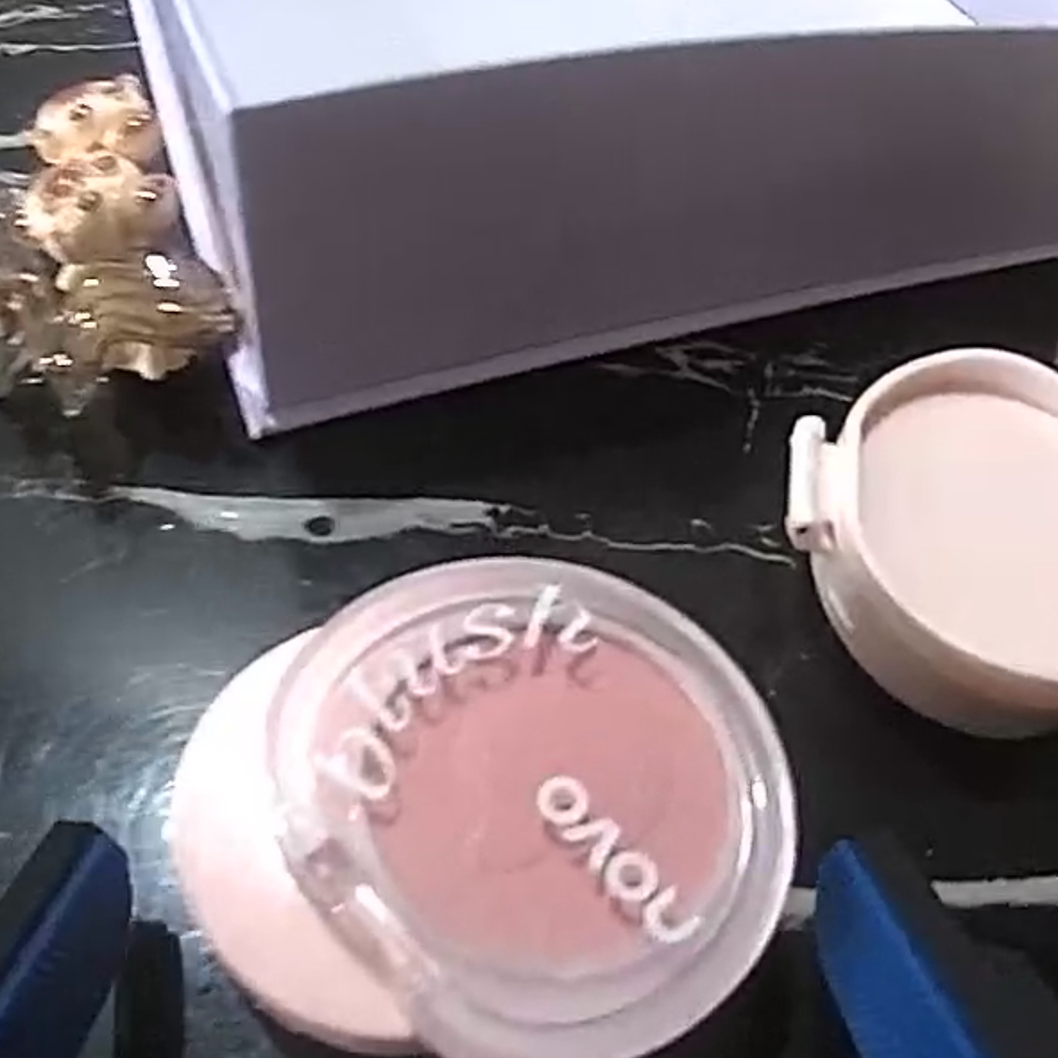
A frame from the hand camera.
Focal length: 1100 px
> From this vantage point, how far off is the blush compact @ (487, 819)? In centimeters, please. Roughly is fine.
10 cm
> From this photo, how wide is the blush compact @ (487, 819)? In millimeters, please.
63 mm
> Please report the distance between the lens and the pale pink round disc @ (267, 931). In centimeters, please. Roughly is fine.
10 cm
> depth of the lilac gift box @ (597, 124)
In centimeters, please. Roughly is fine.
14 cm
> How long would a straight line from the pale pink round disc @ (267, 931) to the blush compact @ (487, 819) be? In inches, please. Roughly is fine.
1 in
